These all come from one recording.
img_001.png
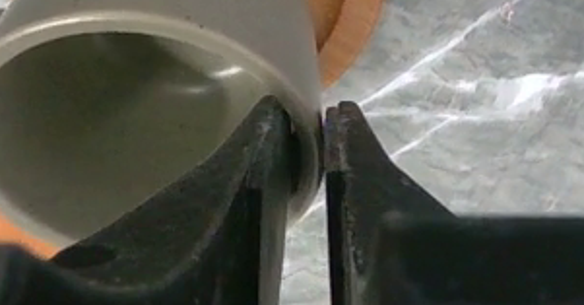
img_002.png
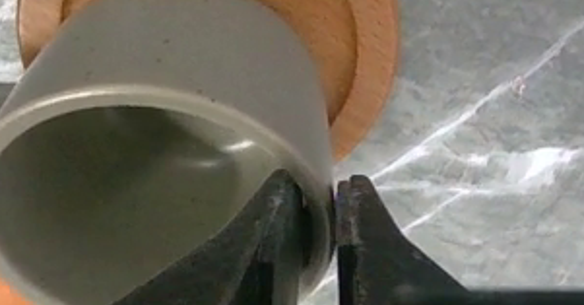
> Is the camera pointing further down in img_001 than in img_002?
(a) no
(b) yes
(b)
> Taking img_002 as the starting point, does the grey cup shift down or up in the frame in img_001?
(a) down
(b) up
(b)
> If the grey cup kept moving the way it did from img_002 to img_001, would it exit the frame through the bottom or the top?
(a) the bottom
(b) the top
(b)
